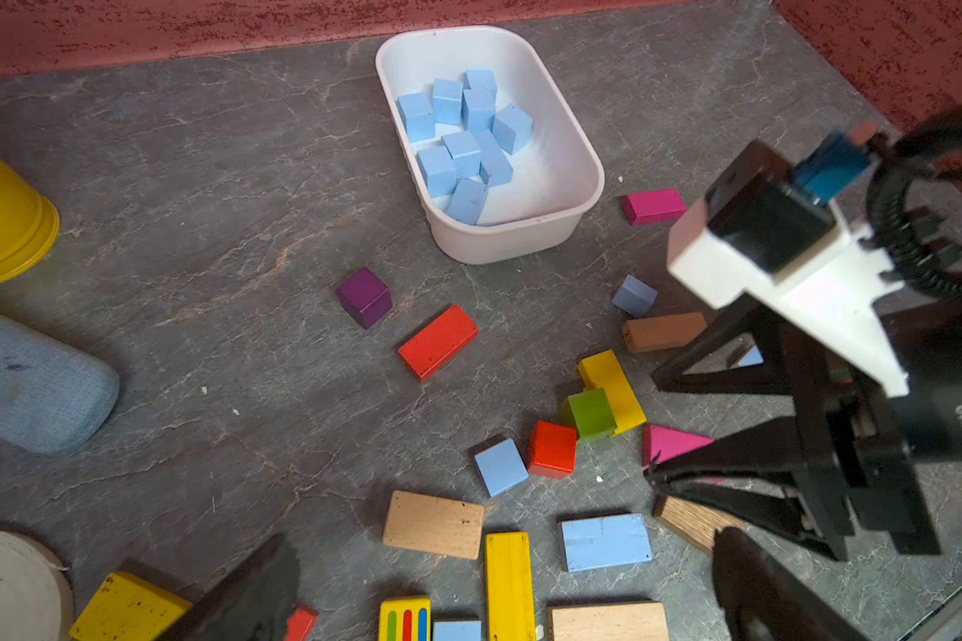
Looking down the gripper's axis, the fingertips are behind the brown block at 433,525 by 4.6 inches.
Looking down the gripper's axis, the fingertips are behind the blue cube at 412,102 by 16.1 inches.
Looking down the gripper's axis, the fingertips are behind the small blue block at 608,541 by 5.1 inches.
You point straight at the blue cube at 412,102 after moving 3.7 inches to the left and 2.9 inches up.
Centering the tool tip on the brown block at 433,525 calls for a sideways translation of 1.8 inches to the left.
To be in line with the small blue block at 608,541, the fingertips should slide 2.8 inches to the right.
